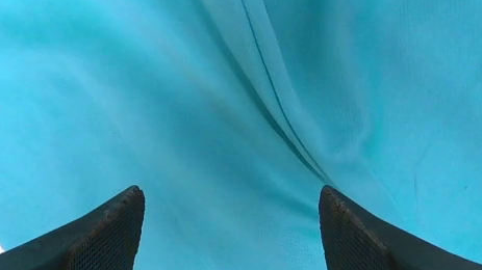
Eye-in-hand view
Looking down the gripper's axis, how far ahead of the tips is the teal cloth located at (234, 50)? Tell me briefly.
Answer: About 7.9 cm, forward only.
